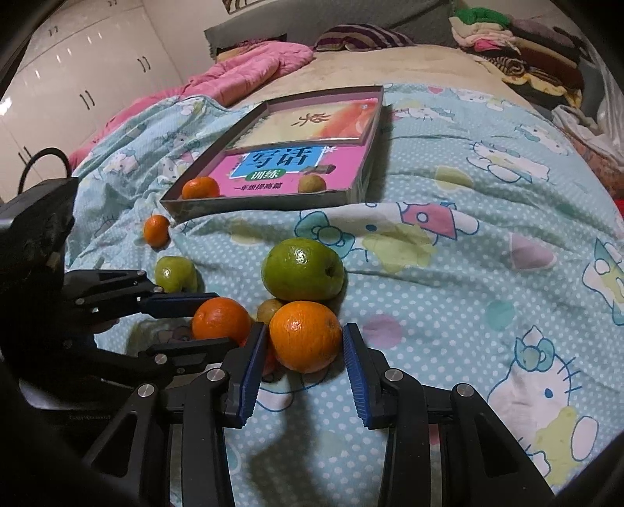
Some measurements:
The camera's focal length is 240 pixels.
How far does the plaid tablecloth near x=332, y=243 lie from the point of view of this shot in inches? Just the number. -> Can't see any plaid tablecloth.
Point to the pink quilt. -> x=250, y=74
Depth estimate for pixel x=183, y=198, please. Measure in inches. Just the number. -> 8.8
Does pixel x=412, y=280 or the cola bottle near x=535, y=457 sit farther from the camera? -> Not in frame.
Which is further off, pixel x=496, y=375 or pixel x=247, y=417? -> pixel x=496, y=375
